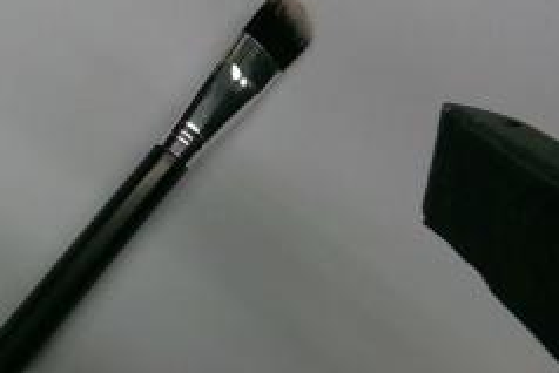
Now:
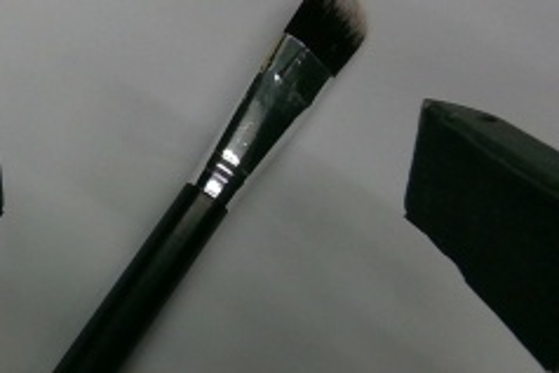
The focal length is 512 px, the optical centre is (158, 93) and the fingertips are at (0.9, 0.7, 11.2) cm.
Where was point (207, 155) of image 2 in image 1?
[174, 122]
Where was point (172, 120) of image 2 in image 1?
[148, 96]
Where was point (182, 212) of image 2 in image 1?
[146, 170]
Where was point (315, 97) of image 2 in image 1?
[266, 85]
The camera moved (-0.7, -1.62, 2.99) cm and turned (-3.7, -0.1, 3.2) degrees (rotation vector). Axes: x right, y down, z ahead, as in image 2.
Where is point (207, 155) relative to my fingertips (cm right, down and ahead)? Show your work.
Same point in image 1: (174, 122)
Lens distortion: small
With the camera's turn undone = (174, 122) rotated by (3.7, 0.1, -3.2) degrees = (176, 88)
Parallax in y = 88 - 155 = -67 px
Pixels from centre = 88 - 93 = -5 px
Depth = (focal length * move down - pixels from centre * move ahead) / parallax = (512 * (-1.62) - (-5) * 2.99) / (-67) = (-829.44 - (-14.95)) / (-67) = -814.49 / (-67) = 12.2 cm
Right of the camera = (x - centre x) * depth / focal length = (207 - 158) * 12.2 / 512 = 1.2 cm
Down from the camera = (y - centre y) * depth / focal length = (155 - 93) * 12.2 / 512 = 1.5 cm
Offset = (right, down, depth) - fingertips = (1.2, 1.5, 12.2) - (0.9, 0.7, 11.2) = (0.3, 0.8, 1.0) cm
Between the fingers? maybe
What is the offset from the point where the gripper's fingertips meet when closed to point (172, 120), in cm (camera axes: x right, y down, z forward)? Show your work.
Same point in image 1: (148, 96)
Lens distortion: small
With the camera's turn undone = (148, 96) rotated by (3.7, 0.1, -3.2) degrees = (148, 63)
Parallax in y = 63 - 120 = -57 px
Pixels from centre = 63 - 93 = -30 px
Depth = (focal length * move down - pixels from centre * move ahead) / parallax = (512 * (-1.62) - (-30) * 2.99) / (-57) = (-829.44 - (-89.7)) / (-57) = -739.74 / (-57) = 13.0 cm
Right of the camera = (x - centre x) * depth / focal length = (172 - 158) * 13.0 / 512 = 0.4 cm
Down from the camera = (y - centre y) * depth / focal length = (120 - 93) * 13.0 / 512 = 0.7 cm
Offset = (right, down, depth) - fingertips = (0.4, 0.7, 13.0) - (0.9, 0.7, 11.2) = (-0.5, 0.0, 1.8) cm
Between the fingers? no
